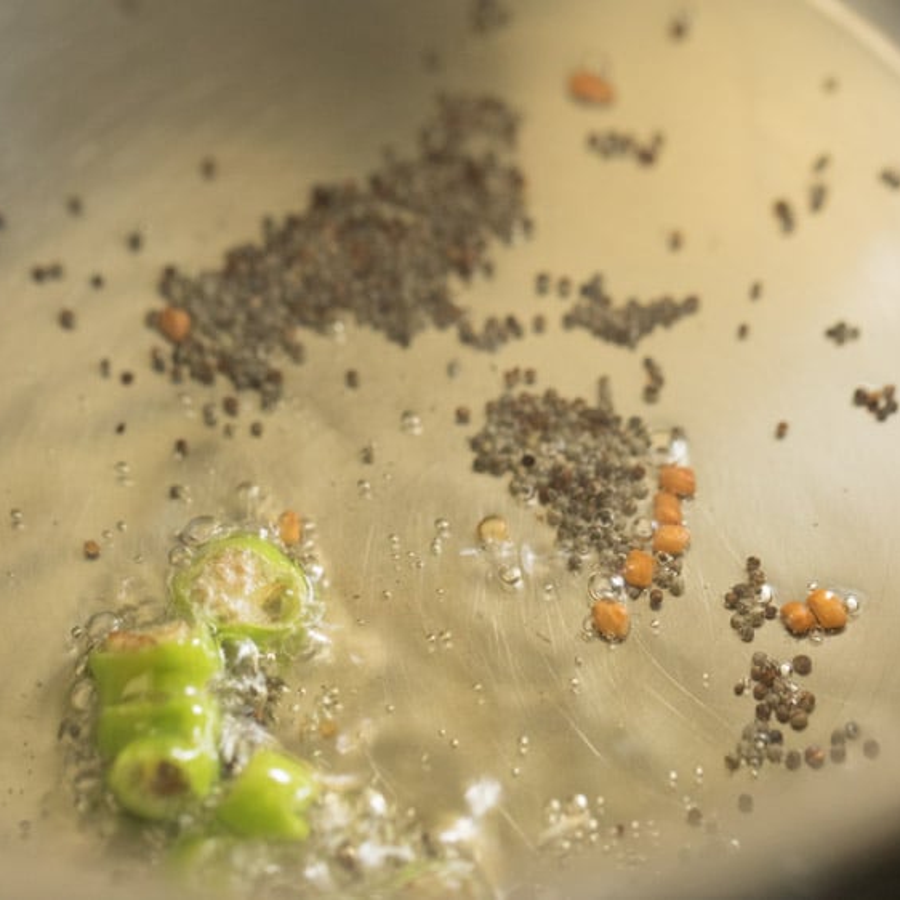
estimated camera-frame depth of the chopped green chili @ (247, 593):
15.7 cm.
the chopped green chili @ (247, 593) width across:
1.1 cm.
